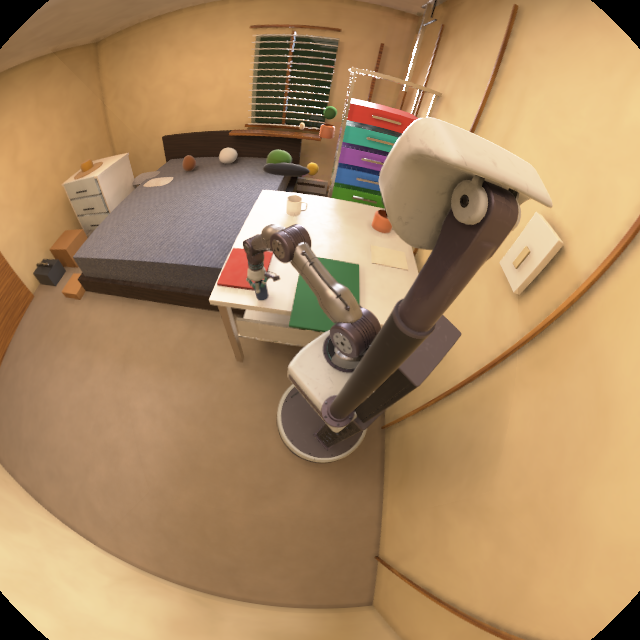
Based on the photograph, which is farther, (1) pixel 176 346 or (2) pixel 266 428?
(1) pixel 176 346

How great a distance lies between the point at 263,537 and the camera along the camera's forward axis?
1.064 m

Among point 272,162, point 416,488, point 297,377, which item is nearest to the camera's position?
point 297,377

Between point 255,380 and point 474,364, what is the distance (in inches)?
51.82

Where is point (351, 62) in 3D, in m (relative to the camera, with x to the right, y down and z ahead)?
(0.334, -2.728, 1.664)

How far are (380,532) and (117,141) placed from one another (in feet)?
17.578

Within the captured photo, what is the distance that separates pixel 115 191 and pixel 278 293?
2581mm

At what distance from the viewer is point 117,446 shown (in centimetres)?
116.9

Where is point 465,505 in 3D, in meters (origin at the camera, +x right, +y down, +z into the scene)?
(0.509, 0.649, 0.612)

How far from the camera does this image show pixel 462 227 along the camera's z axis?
0.161 m

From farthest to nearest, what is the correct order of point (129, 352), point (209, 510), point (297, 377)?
point (129, 352), point (209, 510), point (297, 377)

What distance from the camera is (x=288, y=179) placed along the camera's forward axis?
8.704 ft

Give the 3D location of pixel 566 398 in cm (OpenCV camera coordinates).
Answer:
(59.1, 18.8, 37.8)

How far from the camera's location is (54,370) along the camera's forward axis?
1.292 metres

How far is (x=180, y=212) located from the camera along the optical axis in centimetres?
179.5

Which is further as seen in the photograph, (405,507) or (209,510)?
(209,510)

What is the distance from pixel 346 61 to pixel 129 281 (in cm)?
303.8

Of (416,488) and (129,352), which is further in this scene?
(129,352)

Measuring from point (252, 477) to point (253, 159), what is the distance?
10.295 feet

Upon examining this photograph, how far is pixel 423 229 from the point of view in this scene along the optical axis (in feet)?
0.648

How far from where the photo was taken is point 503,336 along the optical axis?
2.180ft

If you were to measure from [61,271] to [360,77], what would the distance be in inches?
157.11

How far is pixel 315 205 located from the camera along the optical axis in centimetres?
160.1
